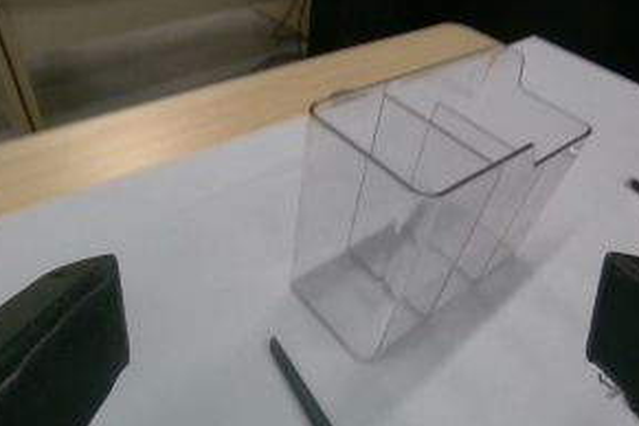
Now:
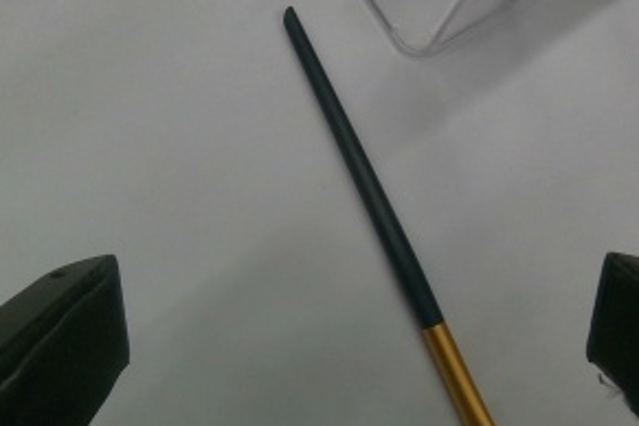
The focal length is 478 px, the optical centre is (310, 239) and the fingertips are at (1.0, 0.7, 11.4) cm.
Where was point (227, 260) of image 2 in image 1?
out of view
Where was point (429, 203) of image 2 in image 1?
out of view
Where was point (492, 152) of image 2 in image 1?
out of view
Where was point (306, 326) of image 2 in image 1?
out of view
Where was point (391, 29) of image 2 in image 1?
[347, 345]
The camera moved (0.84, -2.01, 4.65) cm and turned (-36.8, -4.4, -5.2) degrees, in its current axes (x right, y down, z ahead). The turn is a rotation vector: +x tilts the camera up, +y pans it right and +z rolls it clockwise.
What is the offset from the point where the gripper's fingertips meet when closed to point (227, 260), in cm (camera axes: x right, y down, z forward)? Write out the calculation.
Match in image 1: out of view, so can't triangulate
Depth ≈ 14.5 cm
Right of the camera = (x − centre x) × depth / focal length = (227 − 310) × 14.5 / 478 = -2.5 cm
Down from the camera = (y − centre y) × depth / focal length = (260 − 239) × 14.5 / 478 = 0.6 cm
Offset = (right, down, depth) − fingertips = (-2.5, 0.6, 14.5) − (1.0, 0.7, 11.4) = (-3.5, -0.1, 3.1) cm
Between the fingers? no
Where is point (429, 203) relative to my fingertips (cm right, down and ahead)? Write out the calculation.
Match in image 1: out of view, so can't triangulate
Depth ≈ 15.3 cm
Right of the camera = (x − centre x) × depth / focal length = (429 − 310) × 15.3 / 478 = 3.8 cm
Down from the camera = (y − centre y) × depth / focal length = (203 − 239) × 15.3 / 478 = -1.2 cm
Offset = (right, down, depth) − fingertips = (3.8, -1.2, 15.3) − (1.0, 0.7, 11.4) = (2.8, -1.9, 3.9) cm
Between the fingers? no
